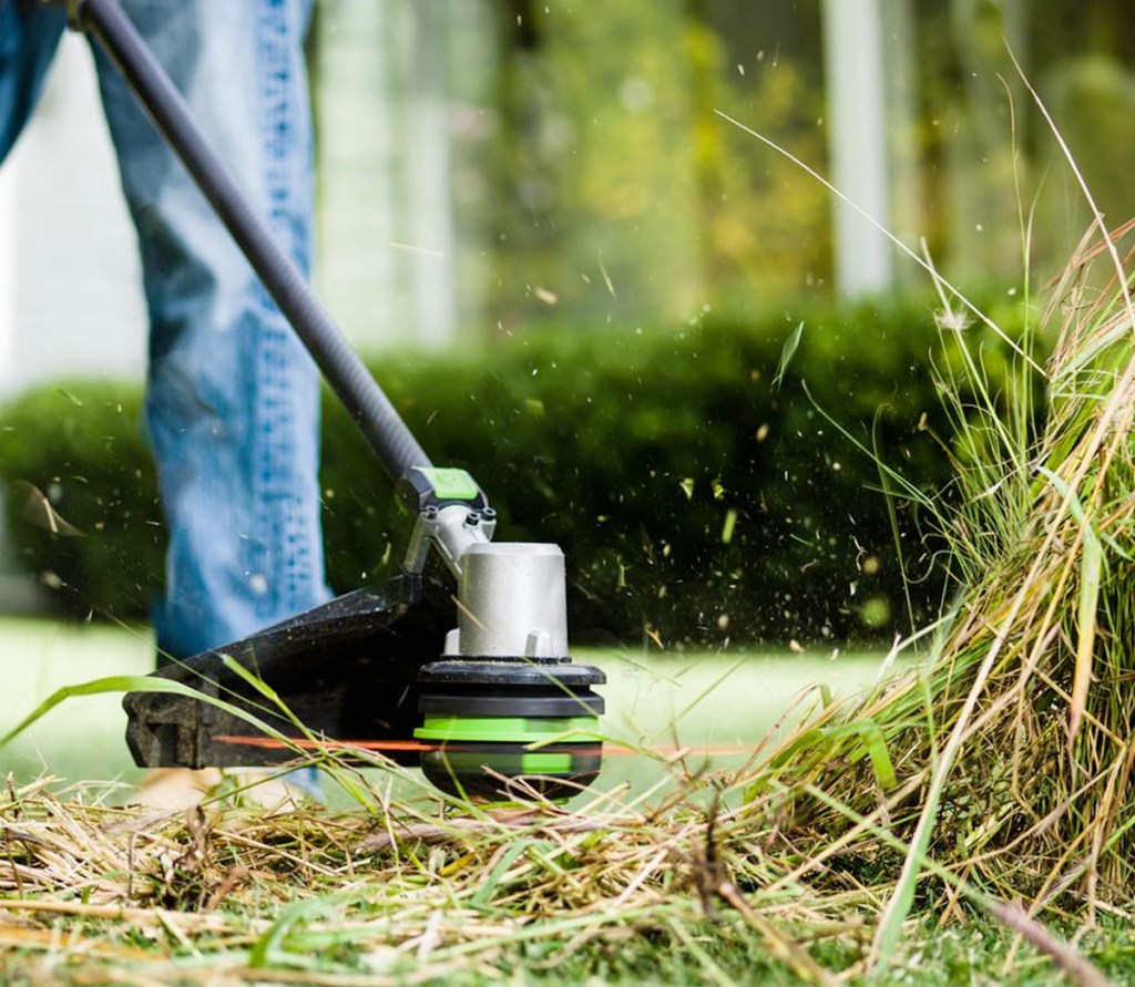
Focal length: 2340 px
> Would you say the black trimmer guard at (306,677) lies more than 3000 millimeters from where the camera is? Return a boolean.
False
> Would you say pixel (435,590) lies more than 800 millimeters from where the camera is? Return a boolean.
True
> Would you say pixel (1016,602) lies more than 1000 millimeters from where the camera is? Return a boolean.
True
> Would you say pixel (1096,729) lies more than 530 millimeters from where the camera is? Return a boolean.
True
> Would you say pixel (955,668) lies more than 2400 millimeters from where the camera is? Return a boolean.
False
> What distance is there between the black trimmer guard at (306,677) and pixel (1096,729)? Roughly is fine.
Approximately 20 inches.
